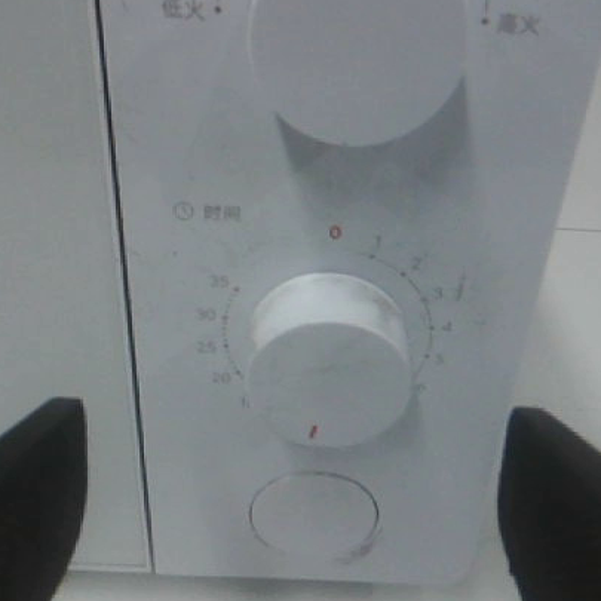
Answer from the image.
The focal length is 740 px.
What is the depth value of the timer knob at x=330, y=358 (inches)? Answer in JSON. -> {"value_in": 6.1}
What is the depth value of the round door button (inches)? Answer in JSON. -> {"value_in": 8.0}
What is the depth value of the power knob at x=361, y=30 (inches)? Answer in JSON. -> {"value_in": 4.8}
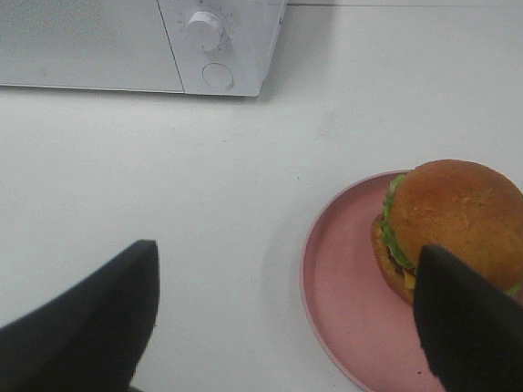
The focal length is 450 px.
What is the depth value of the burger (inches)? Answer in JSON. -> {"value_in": 11.9}
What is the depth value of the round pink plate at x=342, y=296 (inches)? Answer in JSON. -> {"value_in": 14.6}
